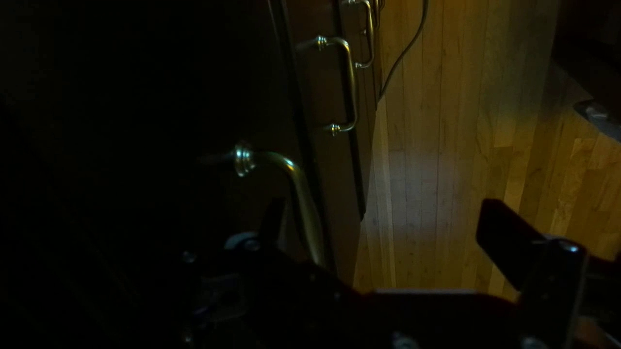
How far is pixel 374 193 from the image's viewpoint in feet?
5.057

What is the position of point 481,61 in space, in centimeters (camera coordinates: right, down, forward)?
(54.0, -36.6, 114.4)

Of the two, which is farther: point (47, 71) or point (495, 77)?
point (495, 77)

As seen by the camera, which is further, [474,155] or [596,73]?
[474,155]

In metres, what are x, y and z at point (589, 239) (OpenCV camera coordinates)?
(1.141, 0.263, 1.471)

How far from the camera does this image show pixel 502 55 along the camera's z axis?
1.119 metres

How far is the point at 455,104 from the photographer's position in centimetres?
124.2

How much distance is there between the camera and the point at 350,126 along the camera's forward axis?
39.2 centimetres

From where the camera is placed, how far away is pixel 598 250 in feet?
4.909

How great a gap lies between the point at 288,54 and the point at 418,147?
1.187m

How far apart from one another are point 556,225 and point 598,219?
0.145 meters

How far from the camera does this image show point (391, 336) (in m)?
0.071

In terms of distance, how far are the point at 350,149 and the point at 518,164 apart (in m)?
1.080

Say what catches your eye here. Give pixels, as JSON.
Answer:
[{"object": "cable", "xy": [404, 52]}]

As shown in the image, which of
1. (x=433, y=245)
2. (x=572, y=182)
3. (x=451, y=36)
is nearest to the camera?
(x=451, y=36)

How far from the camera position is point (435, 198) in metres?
1.482

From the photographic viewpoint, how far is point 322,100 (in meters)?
0.351

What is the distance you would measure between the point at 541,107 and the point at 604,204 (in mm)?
517
